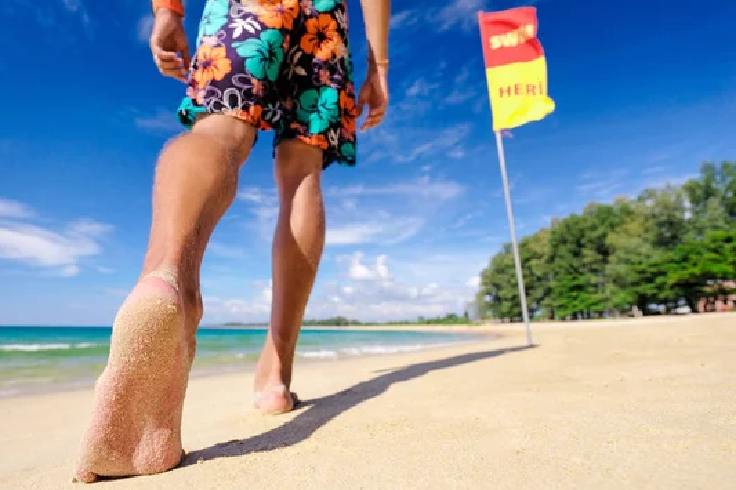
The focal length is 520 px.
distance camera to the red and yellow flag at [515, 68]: 13.2 feet
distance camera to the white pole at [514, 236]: 11.6 feet
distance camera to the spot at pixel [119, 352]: 3.1 feet
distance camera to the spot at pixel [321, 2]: 4.6 feet
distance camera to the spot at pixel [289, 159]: 4.7 feet
